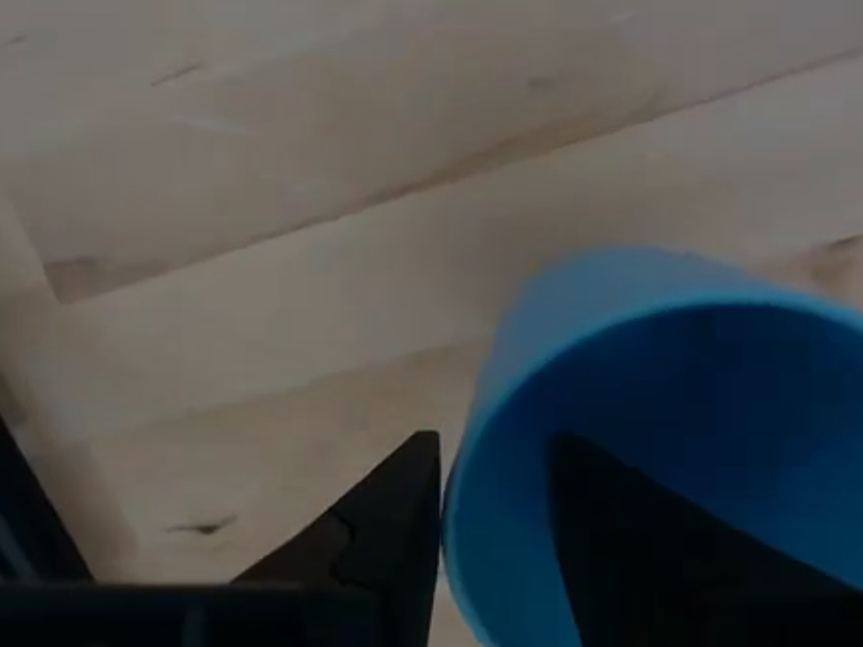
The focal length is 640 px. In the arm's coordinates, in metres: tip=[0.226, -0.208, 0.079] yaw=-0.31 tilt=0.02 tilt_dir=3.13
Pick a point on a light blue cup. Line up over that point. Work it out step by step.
Light blue cup: at (728, 457)
Going straight down, the gripper lands at: (478, 307)
Error right in the image ≈ 0.059 m
Error up in the image ≈ -0.020 m
Image right, in the arm's axes = (cos(yaw), sin(yaw)) = (cos(-0.31), sin(-0.31)) = (0.952, -0.305)
Image up, in the arm's axes = (-sin(yaw), cos(yaw)) = (0.305, 0.952)
Move = error right · image right + error up · image up = 0.059 · (0.952, -0.305) + (-0.020) · (0.305, 0.952) = (0.050, -0.037) m
Goal = tip + move = (0.226, -0.208) + (0.050, -0.037) = (0.276, -0.245) m
Distance to move = √(0.050² + (-0.037)²) = 0.062 m
Already lined up (within 0.02 m)? 0.062 ≥ 0.02, so no
